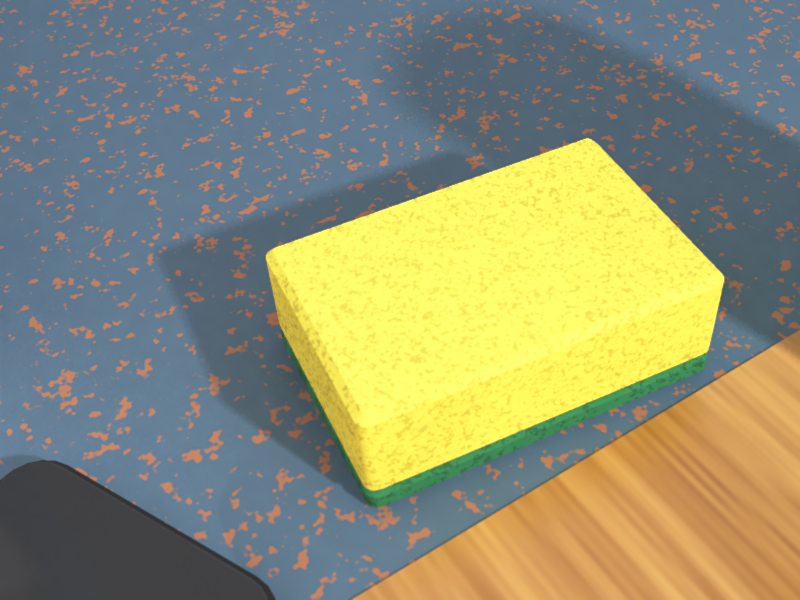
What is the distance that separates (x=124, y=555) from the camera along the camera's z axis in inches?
9.31

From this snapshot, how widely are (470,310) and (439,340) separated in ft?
0.04

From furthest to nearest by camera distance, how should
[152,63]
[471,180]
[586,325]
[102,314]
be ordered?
[152,63] → [102,314] → [471,180] → [586,325]

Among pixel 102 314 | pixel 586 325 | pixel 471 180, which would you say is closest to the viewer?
pixel 586 325

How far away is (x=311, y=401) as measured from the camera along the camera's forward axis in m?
0.27

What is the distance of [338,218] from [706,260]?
11.2cm

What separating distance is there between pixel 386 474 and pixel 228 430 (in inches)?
1.88

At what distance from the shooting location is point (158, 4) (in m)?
0.41

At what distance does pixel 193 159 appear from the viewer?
13.46 inches

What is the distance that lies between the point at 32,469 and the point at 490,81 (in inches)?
7.56

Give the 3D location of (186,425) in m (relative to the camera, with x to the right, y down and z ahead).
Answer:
(-0.053, 0.031, 0.271)

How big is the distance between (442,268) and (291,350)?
0.05 metres

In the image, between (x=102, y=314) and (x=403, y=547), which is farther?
(x=102, y=314)

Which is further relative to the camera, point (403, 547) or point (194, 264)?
point (194, 264)

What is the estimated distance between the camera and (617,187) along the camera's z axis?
0.889ft

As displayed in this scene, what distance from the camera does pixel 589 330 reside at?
0.790ft

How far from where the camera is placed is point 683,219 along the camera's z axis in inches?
12.22

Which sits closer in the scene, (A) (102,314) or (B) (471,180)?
(B) (471,180)

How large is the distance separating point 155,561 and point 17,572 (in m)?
0.03

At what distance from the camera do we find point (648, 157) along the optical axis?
0.33m

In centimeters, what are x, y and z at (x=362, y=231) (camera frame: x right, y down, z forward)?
(-0.9, -1.7, 26.5)

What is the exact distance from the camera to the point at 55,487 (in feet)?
0.82

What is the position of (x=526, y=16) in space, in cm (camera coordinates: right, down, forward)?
(4.4, -10.0, 38.5)
